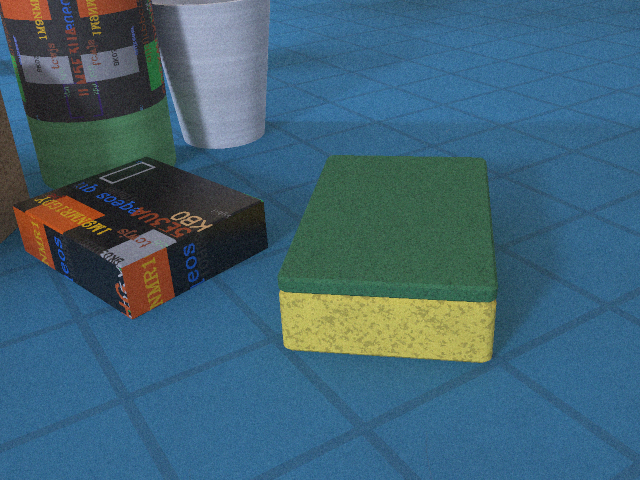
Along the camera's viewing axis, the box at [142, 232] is 28.0 cm out.
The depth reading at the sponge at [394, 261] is 23.7 cm.
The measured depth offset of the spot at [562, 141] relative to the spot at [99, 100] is 5.5 cm.
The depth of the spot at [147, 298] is 27.0 cm.
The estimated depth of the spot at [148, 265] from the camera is 26.6 cm.
